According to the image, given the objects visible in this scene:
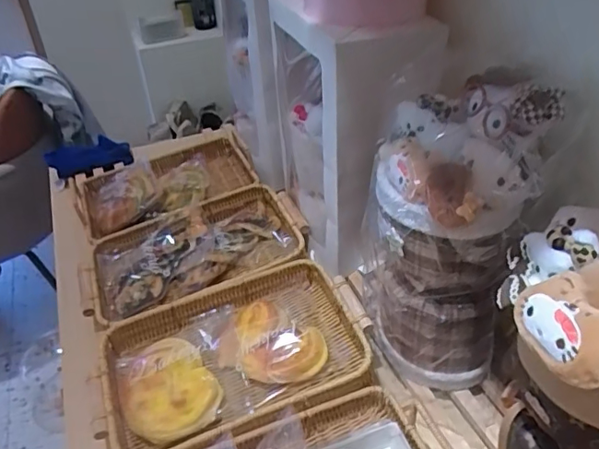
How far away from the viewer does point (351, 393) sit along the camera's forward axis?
599mm

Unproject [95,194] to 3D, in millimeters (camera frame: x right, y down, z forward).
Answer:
(-376, -56, 984)

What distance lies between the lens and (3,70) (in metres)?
1.51

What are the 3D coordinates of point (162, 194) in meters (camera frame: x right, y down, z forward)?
(-0.233, -0.052, 0.907)

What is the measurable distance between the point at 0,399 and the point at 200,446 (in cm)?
139.0

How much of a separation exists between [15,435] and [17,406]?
0.09m

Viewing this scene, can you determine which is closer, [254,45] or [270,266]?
[270,266]

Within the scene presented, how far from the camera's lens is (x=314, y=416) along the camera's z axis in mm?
601

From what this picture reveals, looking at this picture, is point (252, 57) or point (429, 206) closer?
point (429, 206)

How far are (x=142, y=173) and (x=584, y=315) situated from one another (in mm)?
756

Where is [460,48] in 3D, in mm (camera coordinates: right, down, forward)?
(185, -202, 600)

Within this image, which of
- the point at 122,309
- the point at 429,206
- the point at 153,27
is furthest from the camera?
the point at 153,27

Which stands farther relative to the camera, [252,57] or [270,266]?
[252,57]

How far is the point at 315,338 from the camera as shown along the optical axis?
65.4 cm

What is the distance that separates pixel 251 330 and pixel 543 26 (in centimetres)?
61.6

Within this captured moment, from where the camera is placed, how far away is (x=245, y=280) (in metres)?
0.72

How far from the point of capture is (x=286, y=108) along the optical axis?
0.81 m

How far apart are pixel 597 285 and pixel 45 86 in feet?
5.00

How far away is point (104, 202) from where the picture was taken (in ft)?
3.08

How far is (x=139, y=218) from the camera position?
0.86 meters

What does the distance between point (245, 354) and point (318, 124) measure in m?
0.29

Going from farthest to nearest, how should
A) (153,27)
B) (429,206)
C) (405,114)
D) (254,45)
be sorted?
(153,27), (254,45), (405,114), (429,206)

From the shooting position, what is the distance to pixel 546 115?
0.47m
